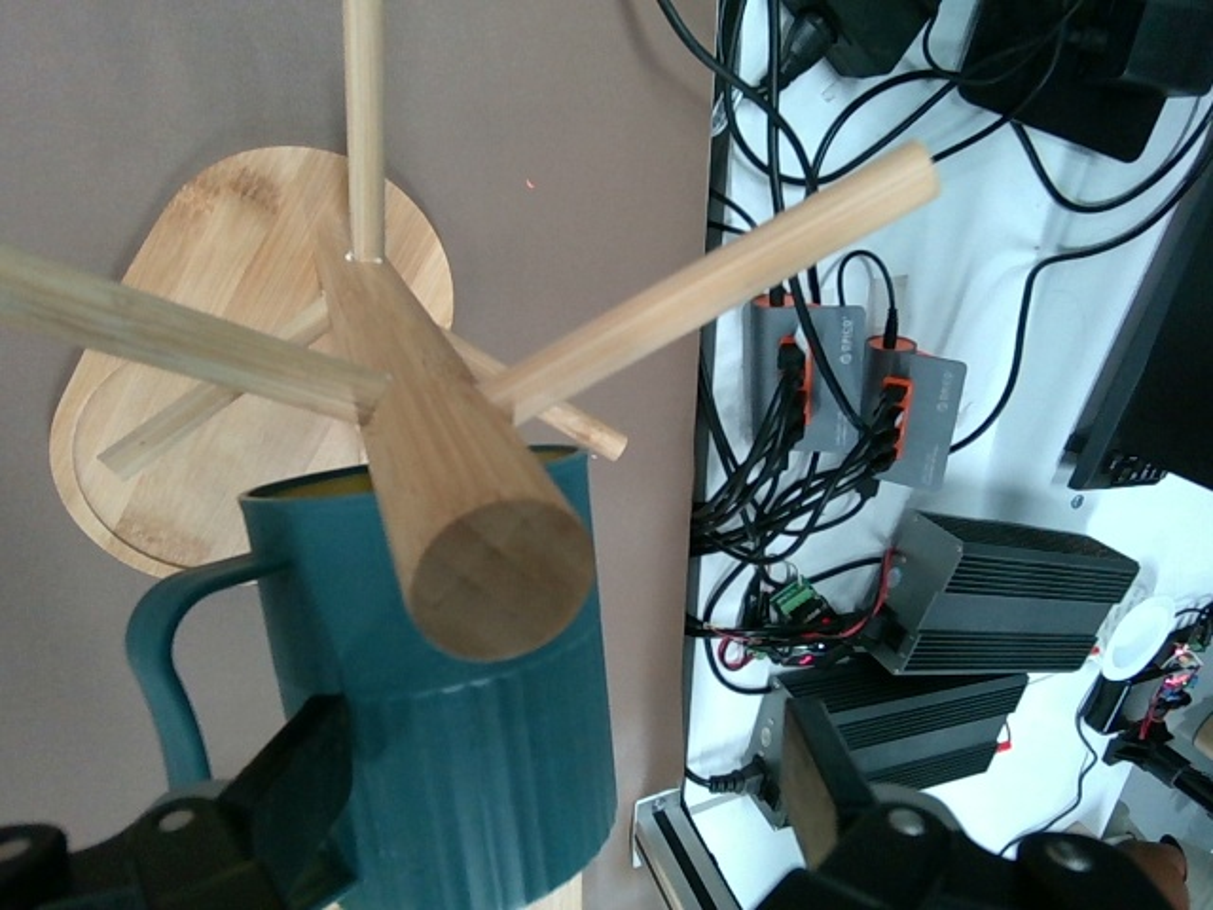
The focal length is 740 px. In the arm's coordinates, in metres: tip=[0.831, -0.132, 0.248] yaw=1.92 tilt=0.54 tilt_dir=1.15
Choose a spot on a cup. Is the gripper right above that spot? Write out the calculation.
Cup: at (476, 740)
Going straight down, the gripper lands at: (566, 741)
Error right in the image ≈ -0.020 m
Error up in the image ≈ 0.015 m
Image right, in the arm's axes = (cos(yaw), sin(yaw)) = (cos(1.92), sin(1.92)) = (-0.342, 0.940)
Image up, in the arm's axes = (-sin(yaw), cos(yaw)) = (-0.940, -0.342)
Move = error right × image right + error up × image up = -0.020 × (-0.342, 0.940) + 0.015 × (-0.940, -0.342) = (-0.007, -0.024) m
Target = tip + move = (0.831, -0.132) + (-0.007, -0.024) = (0.824, -0.156) m
Distance to move = √((-0.007)² + (-0.024)²) = 0.025 m
Lined up (within 0.02 m)? 0.025 ≥ 0.02, so no
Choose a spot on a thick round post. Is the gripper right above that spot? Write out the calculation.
Thick round post: at (455, 484)
Going straight down, the gripper lands at: (566, 741)
Error right in the image ≈ -0.022 m
Error up in the image ≈ 0.086 m
Image right, in the arm's axes = (cos(yaw), sin(yaw)) = (cos(1.92), sin(1.92)) = (-0.342, 0.940)
Image up, in the arm's axes = (-sin(yaw), cos(yaw)) = (-0.940, -0.342)
Move = error right × image right + error up × image up = -0.022 × (-0.342, 0.940) + 0.086 × (-0.940, -0.342) = (-0.073, -0.050) m
Target = tip + move = (0.831, -0.132) + (-0.073, -0.050) = (0.758, -0.182) m
Distance to move = √((-0.073)² + (-0.050)²) = 0.088 m
Lined up (within 0.02 m)? 0.088 ≥ 0.02, so no
